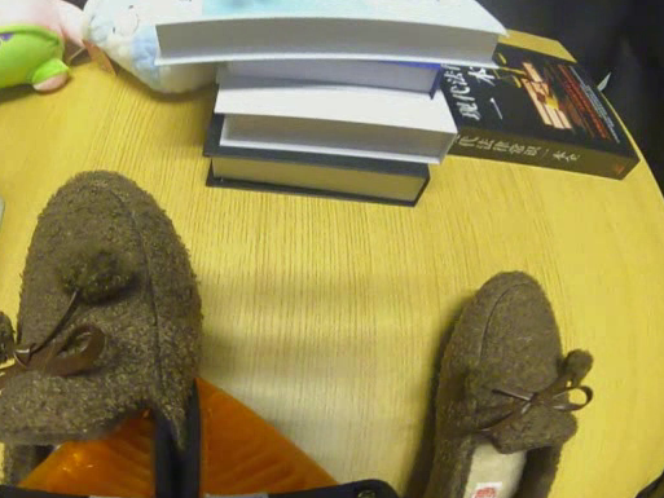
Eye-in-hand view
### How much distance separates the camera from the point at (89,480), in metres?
0.071 metres

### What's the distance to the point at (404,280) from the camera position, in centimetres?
31.4 centimetres

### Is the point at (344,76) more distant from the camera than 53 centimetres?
No

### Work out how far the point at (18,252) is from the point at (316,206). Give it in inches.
9.2 inches

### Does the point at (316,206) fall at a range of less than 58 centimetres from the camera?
Yes

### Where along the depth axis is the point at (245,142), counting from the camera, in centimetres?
26.4 centimetres

